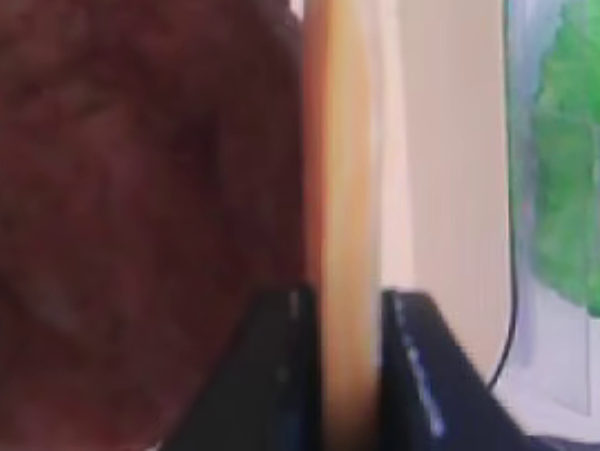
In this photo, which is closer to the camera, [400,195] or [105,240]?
[105,240]

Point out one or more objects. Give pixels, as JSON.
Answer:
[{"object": "cheese", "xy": [342, 135]}]

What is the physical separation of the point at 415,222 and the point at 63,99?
0.127m

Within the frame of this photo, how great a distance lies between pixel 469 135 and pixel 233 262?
9.1 centimetres

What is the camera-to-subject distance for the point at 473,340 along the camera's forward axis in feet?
0.883

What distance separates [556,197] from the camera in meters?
0.270

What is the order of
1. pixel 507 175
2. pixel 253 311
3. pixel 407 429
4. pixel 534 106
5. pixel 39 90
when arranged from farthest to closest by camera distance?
pixel 534 106
pixel 507 175
pixel 39 90
pixel 253 311
pixel 407 429

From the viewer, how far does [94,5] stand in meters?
0.154

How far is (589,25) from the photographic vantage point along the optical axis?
0.881ft

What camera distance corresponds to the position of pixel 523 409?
1.001 ft

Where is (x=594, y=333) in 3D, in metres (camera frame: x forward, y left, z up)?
(0.333, -0.089, -0.032)

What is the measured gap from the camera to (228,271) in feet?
0.577

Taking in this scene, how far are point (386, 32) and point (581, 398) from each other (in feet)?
0.359

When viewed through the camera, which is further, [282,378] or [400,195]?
[400,195]

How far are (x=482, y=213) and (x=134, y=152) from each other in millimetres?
114

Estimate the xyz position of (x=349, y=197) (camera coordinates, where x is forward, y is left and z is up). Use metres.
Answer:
(0.089, -0.004, 0.002)

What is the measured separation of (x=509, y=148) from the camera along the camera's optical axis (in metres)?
0.247

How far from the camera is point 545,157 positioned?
0.270m
